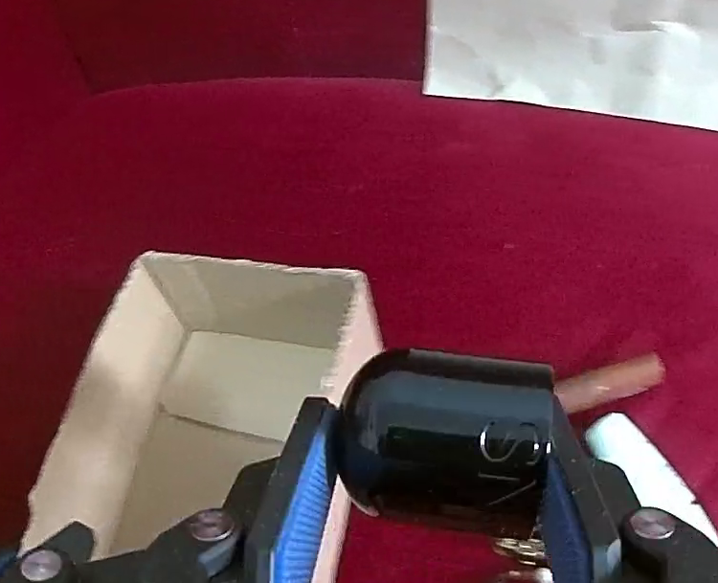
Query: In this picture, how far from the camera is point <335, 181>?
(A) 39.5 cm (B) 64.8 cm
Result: A
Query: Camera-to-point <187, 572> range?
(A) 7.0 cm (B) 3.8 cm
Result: A
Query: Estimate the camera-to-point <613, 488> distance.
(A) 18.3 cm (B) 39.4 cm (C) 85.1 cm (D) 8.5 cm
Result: D
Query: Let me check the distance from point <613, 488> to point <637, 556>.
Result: 1.6 cm
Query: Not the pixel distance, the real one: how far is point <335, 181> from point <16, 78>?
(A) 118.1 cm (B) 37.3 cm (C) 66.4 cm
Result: B
